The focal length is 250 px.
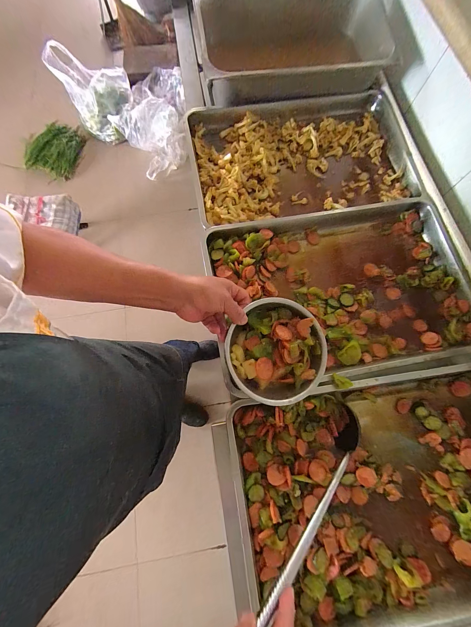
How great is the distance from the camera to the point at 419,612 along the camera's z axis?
417 mm

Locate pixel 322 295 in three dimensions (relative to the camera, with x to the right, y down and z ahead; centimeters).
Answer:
(20.8, -4.2, 59.2)

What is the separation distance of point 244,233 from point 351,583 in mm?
716

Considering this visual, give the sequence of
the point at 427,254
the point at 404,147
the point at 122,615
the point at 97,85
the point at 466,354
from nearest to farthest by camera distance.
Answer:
1. the point at 466,354
2. the point at 427,254
3. the point at 404,147
4. the point at 122,615
5. the point at 97,85

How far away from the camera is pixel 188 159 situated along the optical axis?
176.2cm

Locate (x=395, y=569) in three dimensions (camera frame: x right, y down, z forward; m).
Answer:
(0.285, 0.454, 0.439)

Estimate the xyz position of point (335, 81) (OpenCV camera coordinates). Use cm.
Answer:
(28.9, -66.8, 71.3)

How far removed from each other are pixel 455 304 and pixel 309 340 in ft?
1.385

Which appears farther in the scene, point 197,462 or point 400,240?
point 197,462

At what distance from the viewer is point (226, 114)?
69.6 cm

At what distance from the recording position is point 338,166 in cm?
71.0

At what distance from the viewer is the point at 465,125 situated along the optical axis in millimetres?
628

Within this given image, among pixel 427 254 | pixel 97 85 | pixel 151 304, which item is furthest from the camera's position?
pixel 97 85

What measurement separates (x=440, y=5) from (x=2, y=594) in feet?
3.664

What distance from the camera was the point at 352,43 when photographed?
0.802 metres

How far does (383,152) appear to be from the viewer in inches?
28.22

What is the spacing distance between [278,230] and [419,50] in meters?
0.571

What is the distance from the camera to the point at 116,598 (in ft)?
3.583

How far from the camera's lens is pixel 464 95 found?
2.026ft

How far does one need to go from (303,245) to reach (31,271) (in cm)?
55.5

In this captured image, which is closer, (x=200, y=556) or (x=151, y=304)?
(x=151, y=304)

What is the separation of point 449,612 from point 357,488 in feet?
0.684

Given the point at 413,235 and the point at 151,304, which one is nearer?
the point at 151,304
